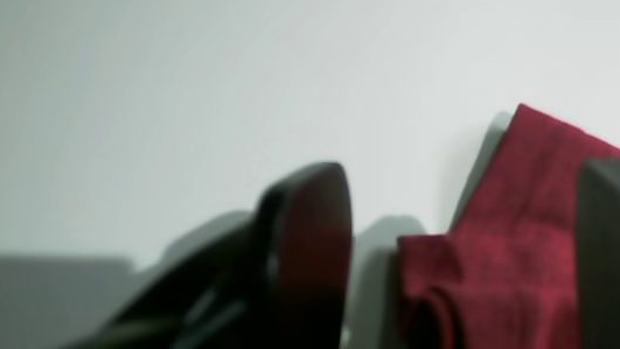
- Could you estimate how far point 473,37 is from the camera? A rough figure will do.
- around 0.21m
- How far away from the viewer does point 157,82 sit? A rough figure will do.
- around 0.20m
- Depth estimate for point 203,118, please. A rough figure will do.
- around 0.20m
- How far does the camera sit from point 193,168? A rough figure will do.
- around 0.19m
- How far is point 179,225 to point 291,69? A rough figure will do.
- around 0.06m
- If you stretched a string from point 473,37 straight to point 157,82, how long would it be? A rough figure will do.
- around 0.10m
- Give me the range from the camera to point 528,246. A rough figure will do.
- around 0.17m
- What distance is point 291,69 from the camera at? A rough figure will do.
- around 0.20m
